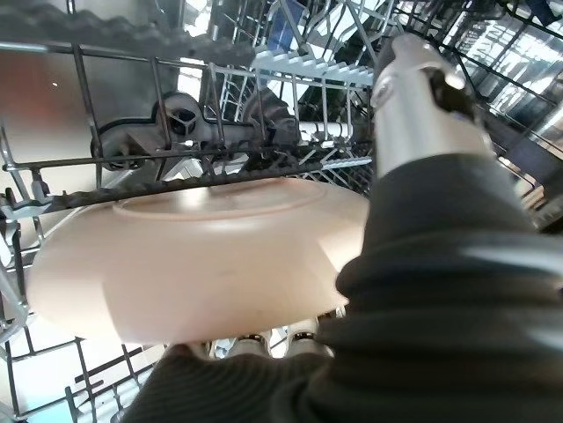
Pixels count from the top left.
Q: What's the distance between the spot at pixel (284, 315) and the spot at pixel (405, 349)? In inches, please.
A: 1.8 in.
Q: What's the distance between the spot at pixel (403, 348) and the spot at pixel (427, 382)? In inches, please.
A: 0.2 in.
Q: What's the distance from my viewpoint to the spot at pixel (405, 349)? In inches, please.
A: 1.7 in.
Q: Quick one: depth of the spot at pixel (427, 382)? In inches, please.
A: 1.6 in.
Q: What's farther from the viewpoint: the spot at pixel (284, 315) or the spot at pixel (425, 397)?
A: The spot at pixel (284, 315).
